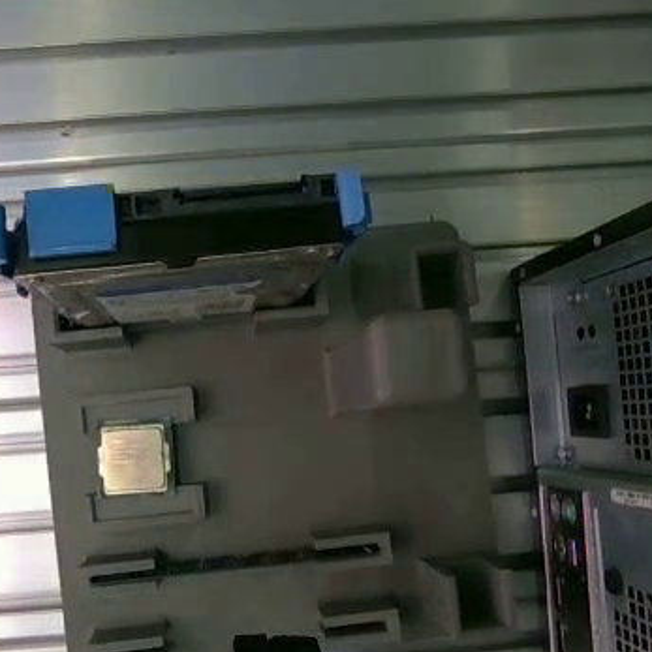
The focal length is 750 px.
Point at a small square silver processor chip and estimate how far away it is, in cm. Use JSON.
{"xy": [134, 450], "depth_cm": 35.5}
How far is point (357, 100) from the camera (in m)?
0.385
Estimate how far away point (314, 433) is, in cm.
36.9
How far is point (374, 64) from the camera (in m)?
0.386
